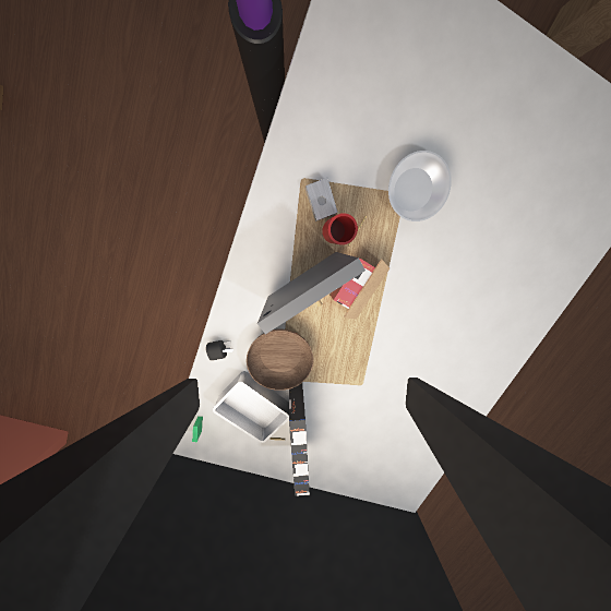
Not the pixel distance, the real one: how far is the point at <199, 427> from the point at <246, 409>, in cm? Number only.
12.6
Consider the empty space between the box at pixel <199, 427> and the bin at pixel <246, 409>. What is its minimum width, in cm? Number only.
7.2
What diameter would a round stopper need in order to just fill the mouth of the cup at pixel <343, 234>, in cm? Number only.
4.7
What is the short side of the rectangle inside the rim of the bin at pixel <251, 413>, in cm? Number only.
10.2
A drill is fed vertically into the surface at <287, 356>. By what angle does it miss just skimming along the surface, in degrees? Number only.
90
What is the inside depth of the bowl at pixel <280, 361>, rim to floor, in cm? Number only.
3.5
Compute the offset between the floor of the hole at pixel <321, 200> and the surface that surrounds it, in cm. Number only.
1.0
